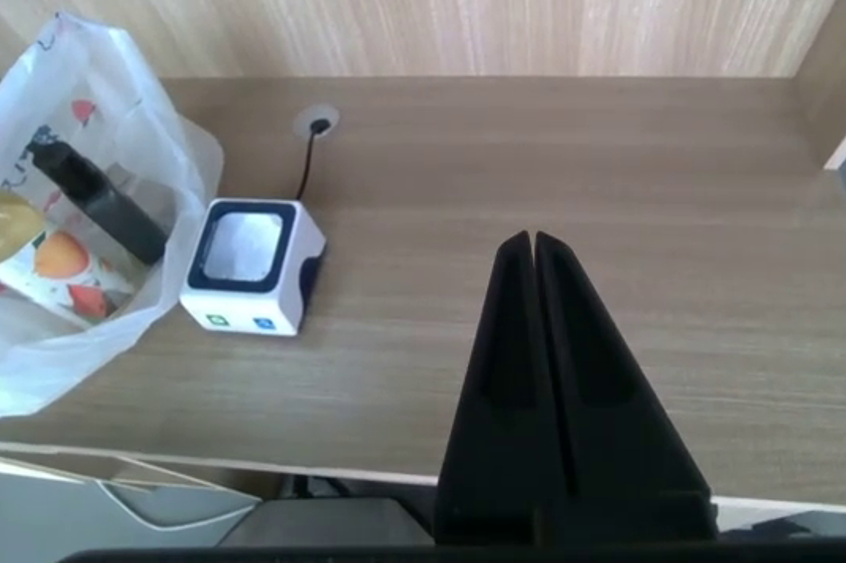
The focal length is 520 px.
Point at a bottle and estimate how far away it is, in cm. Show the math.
Pixel: (37, 260)
Endpoints: (20, 293), (66, 232)
Size in the image = √((66 - 20)² + (293 - 232)²) = 76 px
Actual size ≈ 5.8 cm
Depth = focal length × actual size / size in the image = 520 × 5.8 / 76 = 39.7 cm
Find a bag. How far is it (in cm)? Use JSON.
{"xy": [79, 95], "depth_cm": 49.7}
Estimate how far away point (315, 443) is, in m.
0.424
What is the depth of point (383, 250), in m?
0.519
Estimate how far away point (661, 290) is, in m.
0.475
